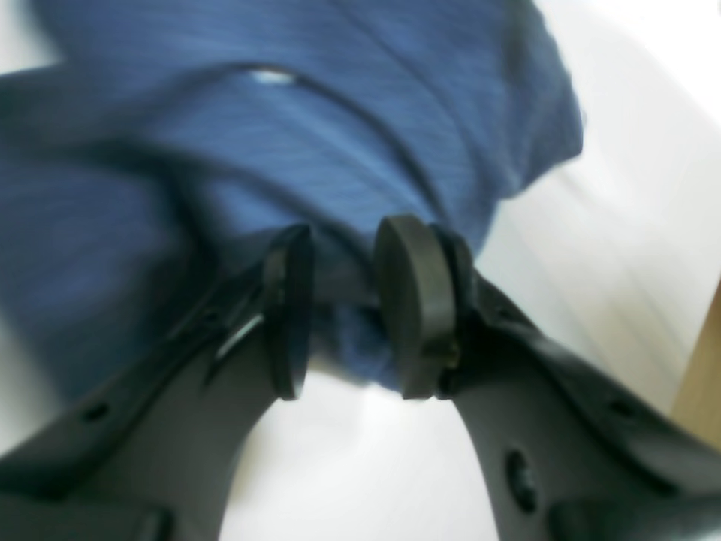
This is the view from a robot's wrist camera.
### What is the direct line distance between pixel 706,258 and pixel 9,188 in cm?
roughly 36.0 centimeters

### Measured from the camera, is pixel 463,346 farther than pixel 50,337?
nope

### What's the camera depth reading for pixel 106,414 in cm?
Estimated at 5.9 centimeters.

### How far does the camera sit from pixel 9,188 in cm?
Around 13.2 centimeters.

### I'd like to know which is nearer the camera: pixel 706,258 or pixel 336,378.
I'd say pixel 336,378.

